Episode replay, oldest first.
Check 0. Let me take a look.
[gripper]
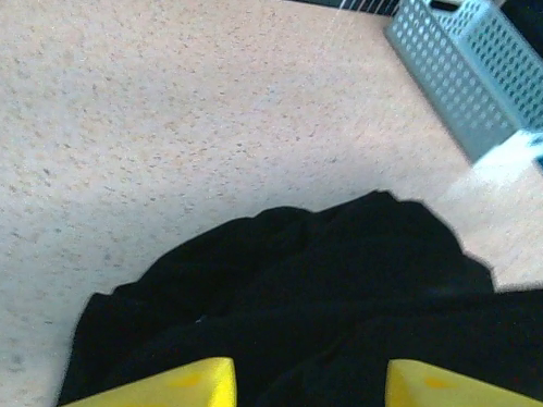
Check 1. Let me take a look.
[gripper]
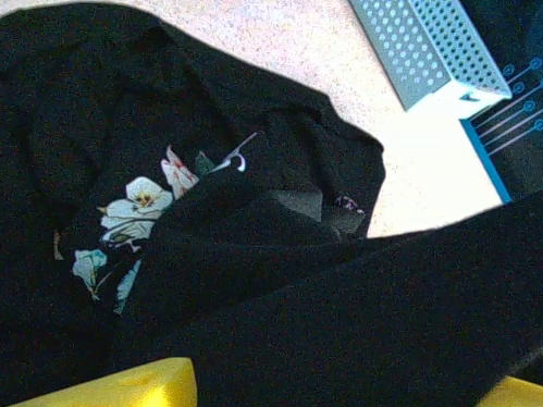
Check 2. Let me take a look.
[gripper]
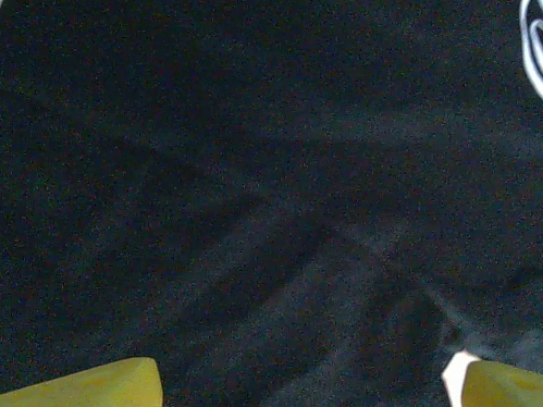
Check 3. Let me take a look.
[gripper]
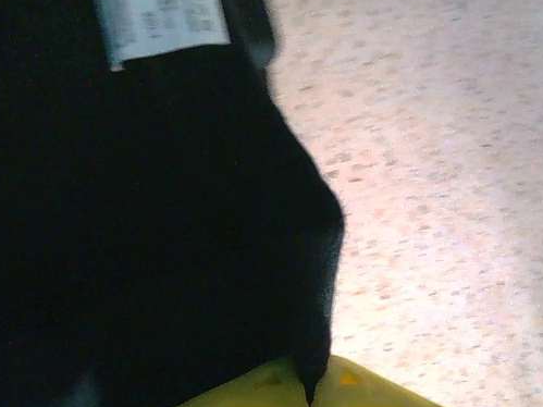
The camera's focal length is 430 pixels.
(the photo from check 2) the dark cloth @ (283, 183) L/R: left
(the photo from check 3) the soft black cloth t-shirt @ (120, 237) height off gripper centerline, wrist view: 0.6 inches up
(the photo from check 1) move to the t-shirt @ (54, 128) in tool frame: 5.9 inches left / 0.5 inches up / 6.9 inches forward
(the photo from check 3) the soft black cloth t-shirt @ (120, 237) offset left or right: 2.1 inches left
